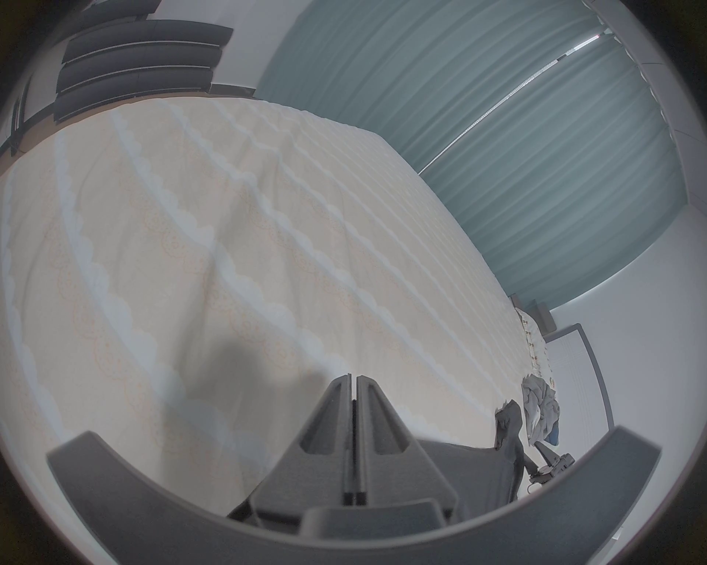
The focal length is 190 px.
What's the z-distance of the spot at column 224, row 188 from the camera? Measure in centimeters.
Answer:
Depth: 14.7 cm.
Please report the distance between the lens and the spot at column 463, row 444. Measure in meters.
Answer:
That's 0.181 m.
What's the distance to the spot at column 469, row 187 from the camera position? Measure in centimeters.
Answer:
Looks like 112.4 cm.
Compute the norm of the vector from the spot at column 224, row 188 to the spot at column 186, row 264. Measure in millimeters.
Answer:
Roughly 90 mm.
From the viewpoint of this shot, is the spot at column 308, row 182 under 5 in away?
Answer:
No
